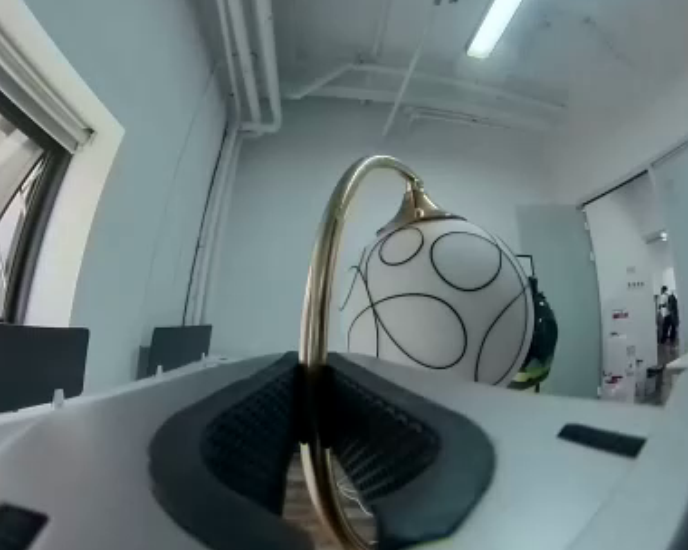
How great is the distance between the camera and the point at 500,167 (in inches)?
108.93

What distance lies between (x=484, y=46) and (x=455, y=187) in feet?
4.607

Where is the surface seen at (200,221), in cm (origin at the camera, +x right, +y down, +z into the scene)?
(-102.8, -36.0, 176.0)

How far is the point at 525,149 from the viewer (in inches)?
114.46

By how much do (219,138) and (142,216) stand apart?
1.164 metres

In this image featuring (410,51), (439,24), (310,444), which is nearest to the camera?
(310,444)

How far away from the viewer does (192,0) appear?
2.920 feet

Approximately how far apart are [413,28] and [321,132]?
51.52 inches

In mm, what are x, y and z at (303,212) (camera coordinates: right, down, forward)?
(-347, -533, 2280)

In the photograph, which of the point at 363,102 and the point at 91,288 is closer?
the point at 91,288

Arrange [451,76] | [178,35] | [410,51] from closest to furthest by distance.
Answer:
[178,35] < [410,51] < [451,76]

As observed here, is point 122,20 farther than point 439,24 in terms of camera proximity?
No

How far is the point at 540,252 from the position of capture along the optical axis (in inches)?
107.06

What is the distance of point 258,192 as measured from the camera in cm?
221.1

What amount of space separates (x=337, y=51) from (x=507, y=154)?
2257 millimetres

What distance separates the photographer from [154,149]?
3.322 feet

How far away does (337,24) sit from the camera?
1.744 meters

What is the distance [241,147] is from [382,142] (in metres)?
1.401

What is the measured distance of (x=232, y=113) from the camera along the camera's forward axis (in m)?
1.876

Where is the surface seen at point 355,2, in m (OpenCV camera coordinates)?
(0.171, -2.163, 1.549)

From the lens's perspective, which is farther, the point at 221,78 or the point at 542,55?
the point at 542,55

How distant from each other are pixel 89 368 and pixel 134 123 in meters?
1.005

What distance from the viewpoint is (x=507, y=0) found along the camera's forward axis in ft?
3.320
